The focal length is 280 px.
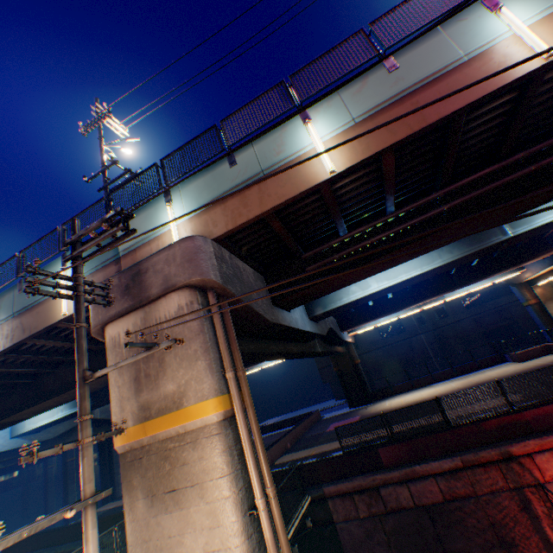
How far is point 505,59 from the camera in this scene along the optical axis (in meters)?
6.34

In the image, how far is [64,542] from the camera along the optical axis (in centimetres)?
1755

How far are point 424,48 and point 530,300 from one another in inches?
1296

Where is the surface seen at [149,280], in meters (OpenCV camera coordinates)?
(-3.46, 0.11, 7.57)

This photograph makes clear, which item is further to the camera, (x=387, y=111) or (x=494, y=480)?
(x=494, y=480)

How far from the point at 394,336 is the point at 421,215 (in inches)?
1500

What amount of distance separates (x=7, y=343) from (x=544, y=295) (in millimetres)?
42053

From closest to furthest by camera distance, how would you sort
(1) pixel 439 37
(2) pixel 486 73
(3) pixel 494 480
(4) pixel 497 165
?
(2) pixel 486 73
(1) pixel 439 37
(4) pixel 497 165
(3) pixel 494 480

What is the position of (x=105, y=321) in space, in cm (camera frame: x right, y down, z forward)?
(-481, 128, 780)

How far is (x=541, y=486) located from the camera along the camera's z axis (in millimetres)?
10289

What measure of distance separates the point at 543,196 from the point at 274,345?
11490 mm

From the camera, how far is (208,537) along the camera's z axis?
5.50 metres

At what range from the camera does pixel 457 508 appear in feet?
36.2

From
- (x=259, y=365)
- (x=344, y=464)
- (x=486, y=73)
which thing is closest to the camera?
(x=486, y=73)

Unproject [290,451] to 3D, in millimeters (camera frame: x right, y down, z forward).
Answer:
(1123, 13783, 21781)

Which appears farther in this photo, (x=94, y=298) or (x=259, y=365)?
(x=259, y=365)

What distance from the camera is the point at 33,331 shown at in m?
10.2

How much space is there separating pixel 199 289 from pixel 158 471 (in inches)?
167

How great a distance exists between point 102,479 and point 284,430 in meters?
32.3

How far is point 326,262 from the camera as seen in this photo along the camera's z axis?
9.98 m

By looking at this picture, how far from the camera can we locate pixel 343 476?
1287 centimetres

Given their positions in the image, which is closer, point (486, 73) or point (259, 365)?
point (486, 73)

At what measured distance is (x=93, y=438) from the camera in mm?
5102
